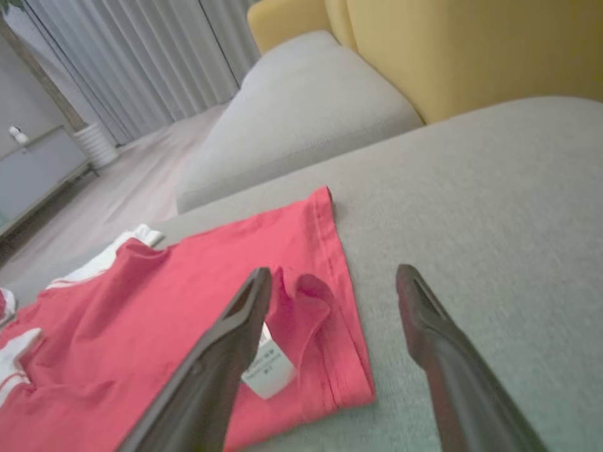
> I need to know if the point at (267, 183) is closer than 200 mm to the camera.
no
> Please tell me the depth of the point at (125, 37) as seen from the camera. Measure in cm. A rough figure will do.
340 cm
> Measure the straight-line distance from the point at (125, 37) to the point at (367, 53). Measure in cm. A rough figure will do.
333 cm
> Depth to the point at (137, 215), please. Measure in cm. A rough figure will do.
174 cm
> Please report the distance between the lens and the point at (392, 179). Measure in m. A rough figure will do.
0.32 m
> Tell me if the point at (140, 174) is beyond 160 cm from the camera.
yes
